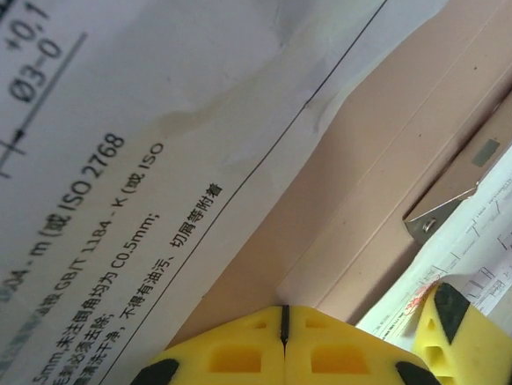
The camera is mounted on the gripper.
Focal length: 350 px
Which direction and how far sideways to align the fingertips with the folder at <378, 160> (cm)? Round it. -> 2 right
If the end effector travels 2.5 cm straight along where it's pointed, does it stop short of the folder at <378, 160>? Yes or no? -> no
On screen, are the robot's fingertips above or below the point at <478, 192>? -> below
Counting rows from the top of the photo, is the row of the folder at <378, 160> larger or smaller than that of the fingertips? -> smaller
